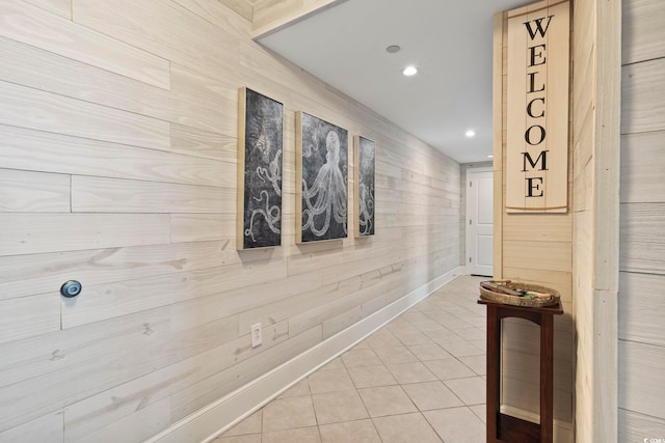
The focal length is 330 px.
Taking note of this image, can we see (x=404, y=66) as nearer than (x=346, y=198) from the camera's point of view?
Yes

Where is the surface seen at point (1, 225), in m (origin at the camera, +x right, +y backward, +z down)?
(-1.07, -1.06, 0.01)

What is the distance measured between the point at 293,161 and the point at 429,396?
5.85 feet

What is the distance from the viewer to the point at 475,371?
2.44 metres

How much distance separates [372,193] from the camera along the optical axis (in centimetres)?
317

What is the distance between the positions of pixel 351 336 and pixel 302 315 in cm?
75

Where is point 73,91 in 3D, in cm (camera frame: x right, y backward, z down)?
(-96, -122, -48)

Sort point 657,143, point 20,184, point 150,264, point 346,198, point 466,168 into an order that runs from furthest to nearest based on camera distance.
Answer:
point 466,168, point 346,198, point 150,264, point 20,184, point 657,143

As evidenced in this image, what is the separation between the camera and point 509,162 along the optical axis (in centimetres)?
160

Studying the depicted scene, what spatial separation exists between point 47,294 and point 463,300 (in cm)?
443

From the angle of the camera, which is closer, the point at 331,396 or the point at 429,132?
the point at 331,396

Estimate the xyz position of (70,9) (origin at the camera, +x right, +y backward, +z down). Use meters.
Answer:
(-0.97, -1.21, -0.78)

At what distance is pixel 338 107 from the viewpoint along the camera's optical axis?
8.98 feet

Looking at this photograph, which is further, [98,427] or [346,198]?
[346,198]

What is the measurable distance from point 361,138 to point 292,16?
136cm

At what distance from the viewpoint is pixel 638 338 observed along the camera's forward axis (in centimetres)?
69

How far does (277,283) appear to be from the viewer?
2.13 meters

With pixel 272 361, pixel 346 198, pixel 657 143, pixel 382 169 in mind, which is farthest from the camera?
pixel 382 169

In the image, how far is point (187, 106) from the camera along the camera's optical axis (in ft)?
5.27

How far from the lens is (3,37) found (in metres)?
1.06

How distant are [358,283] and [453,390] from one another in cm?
115

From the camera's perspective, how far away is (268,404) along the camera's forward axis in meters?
2.02

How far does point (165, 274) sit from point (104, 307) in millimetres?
270
